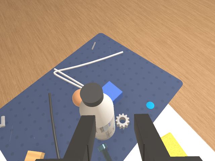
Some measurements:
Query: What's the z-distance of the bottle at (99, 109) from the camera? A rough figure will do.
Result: approx. 0.21 metres
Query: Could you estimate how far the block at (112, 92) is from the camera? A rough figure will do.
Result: approx. 0.36 metres
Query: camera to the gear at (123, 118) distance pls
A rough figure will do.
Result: approx. 0.34 metres
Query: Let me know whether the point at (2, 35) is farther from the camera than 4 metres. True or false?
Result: false
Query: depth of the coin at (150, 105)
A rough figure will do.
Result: approx. 0.36 metres
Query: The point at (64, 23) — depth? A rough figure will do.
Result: approx. 1.65 metres
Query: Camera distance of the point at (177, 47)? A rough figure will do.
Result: approx. 1.37 metres
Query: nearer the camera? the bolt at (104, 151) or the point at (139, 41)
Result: the bolt at (104, 151)
